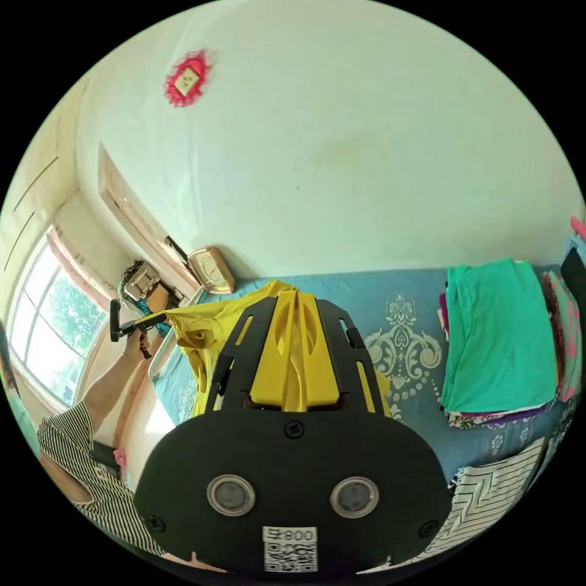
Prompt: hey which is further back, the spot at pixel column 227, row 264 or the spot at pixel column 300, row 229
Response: The spot at pixel column 227, row 264 is more distant.

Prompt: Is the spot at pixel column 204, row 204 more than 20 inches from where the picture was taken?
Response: yes

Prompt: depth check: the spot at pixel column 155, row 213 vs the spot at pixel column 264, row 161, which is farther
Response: The spot at pixel column 155, row 213, it's more distant.

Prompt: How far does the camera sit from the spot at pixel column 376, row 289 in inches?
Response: Looks like 26.5 inches.

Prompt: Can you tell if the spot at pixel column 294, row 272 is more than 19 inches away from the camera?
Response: yes

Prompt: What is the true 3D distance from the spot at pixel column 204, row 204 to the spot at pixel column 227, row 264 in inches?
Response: Best guess: 19.6 inches.

